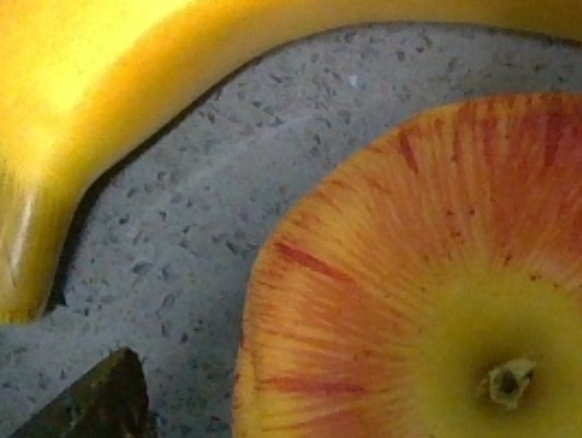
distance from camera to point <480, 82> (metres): 0.16
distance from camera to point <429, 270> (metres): 0.09
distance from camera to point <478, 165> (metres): 0.09
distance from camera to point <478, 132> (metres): 0.09
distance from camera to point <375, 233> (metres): 0.09
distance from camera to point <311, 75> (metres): 0.17
